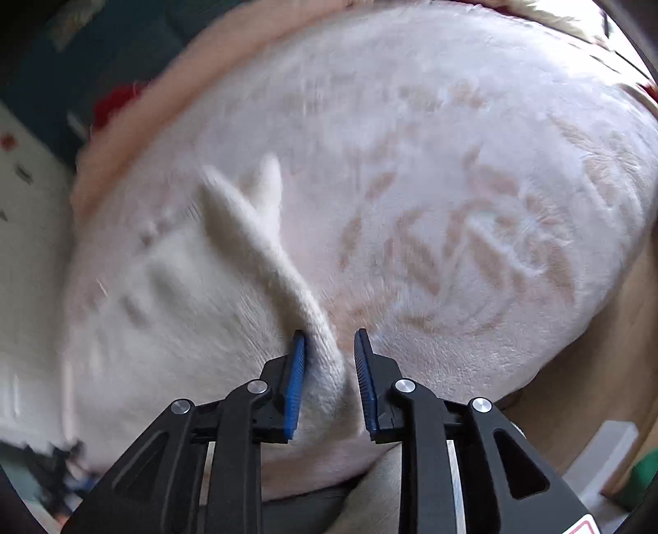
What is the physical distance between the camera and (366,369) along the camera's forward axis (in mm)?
89

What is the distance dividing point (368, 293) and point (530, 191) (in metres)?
0.152

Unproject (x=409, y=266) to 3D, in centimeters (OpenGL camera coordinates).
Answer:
(5.0, 0.6, -15.7)

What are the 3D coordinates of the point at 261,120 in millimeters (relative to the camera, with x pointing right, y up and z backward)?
(-110, 250, -347)

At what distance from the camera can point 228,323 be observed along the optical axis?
0.161 metres

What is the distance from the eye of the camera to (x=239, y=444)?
0.052 m

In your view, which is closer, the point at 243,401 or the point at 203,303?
the point at 243,401

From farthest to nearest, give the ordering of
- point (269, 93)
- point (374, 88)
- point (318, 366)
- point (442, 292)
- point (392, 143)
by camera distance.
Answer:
point (269, 93)
point (374, 88)
point (392, 143)
point (442, 292)
point (318, 366)

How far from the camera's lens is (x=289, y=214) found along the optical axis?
0.215 m

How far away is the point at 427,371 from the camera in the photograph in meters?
0.129

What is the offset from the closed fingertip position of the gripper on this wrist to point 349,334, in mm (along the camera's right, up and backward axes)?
(11, 0, -23)

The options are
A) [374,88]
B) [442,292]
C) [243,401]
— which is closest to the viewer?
[243,401]

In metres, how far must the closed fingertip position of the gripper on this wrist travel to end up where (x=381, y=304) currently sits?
0.043

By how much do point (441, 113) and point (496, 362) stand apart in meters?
0.237

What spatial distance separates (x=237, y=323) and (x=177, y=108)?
0.981 meters

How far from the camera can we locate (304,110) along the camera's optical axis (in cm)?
30.5

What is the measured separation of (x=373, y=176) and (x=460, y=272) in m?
0.107

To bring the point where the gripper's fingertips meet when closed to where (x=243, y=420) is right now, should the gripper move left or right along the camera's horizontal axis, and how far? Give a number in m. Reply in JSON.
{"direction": "left", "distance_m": 0.025}

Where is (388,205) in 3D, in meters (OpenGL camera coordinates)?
(0.044, 0.052, -0.182)

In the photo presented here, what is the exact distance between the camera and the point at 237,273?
16.6 cm

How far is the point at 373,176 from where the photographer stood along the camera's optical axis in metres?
0.200

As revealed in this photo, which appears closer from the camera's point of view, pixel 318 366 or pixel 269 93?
pixel 318 366

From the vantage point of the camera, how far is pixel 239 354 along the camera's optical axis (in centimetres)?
15.3

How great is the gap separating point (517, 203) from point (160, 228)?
0.434 metres

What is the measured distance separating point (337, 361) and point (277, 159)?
9.11 inches

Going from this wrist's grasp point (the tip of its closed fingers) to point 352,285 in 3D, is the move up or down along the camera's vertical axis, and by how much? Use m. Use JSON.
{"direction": "up", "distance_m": 0.030}

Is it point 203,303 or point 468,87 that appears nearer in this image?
point 203,303
